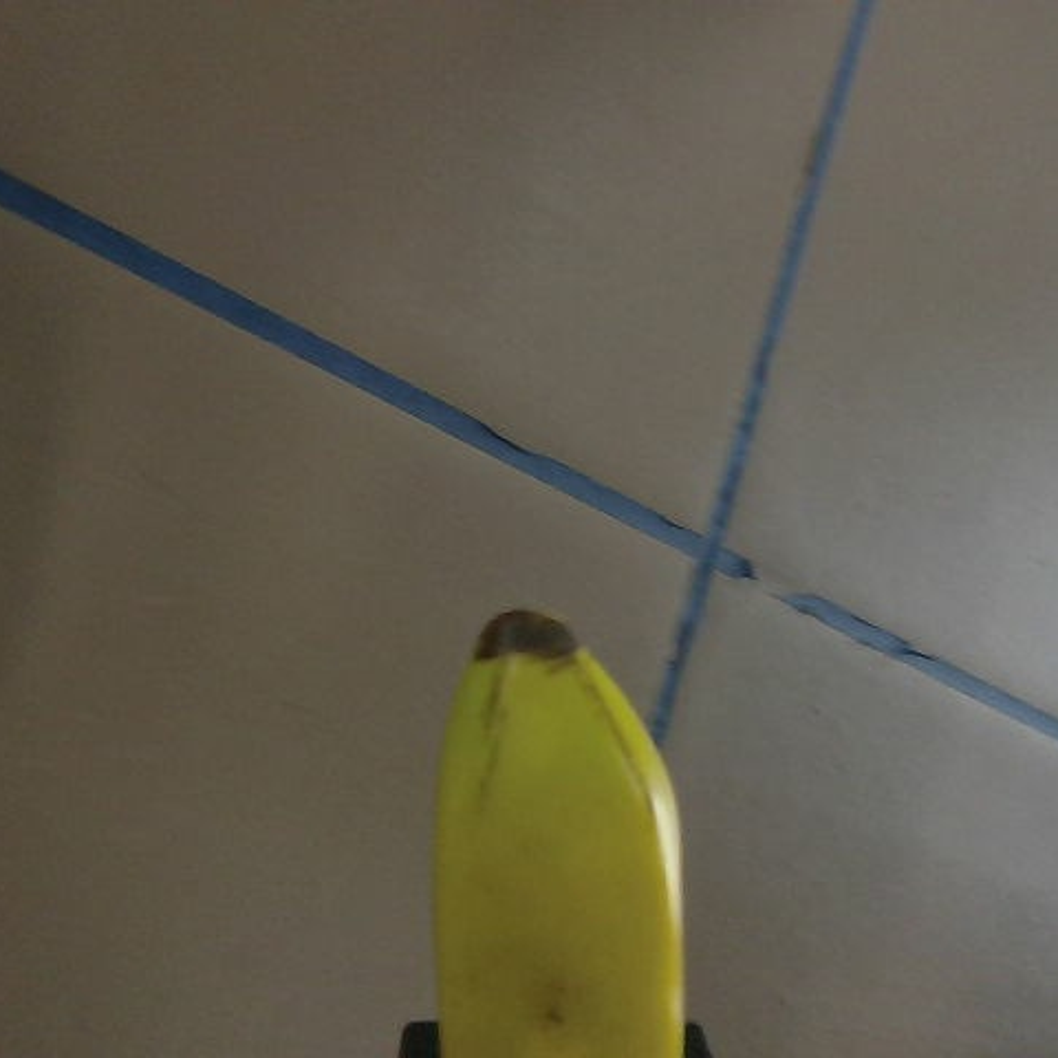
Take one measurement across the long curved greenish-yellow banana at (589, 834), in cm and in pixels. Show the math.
True size ≈ 3.0 cm
Edges: (437, 834), (677, 834)
Apparent size = 677 - 437 = 240 px
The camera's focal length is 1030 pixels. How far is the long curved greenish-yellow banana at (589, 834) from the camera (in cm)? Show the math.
Depth = focal length · true size / apparent size = 1030 · 3.0 / 240 = 12.9 cm
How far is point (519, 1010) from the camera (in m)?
0.123
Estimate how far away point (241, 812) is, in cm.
32.3
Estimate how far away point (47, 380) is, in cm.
30.5
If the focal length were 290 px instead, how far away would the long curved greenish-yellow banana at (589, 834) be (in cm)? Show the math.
Depth = focal length · true size / apparent size = 290 · 3.0 / 240 = 3.6 cm
